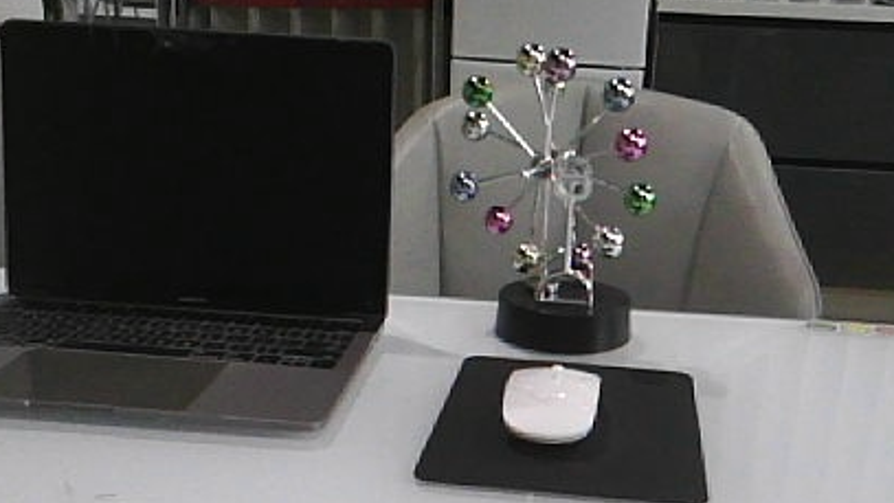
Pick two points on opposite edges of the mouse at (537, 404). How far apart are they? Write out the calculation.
Real span ≈ 5.6 cm
Endpoints: (504, 404), (596, 404)
Span in pixels = 596 - 504 = 92 px
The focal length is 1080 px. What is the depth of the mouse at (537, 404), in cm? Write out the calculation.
Depth = focal length * real span / span in pixels = 1080 * 5.6 / 92 = 65.7 cm
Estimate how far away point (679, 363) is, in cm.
80.5
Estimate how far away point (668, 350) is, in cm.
83.4
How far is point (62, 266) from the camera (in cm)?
86.5
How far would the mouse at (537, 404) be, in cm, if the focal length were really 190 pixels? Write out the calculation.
Depth = focal length * real span / span in pixels = 190 * 5.6 / 92 = 11.6 cm
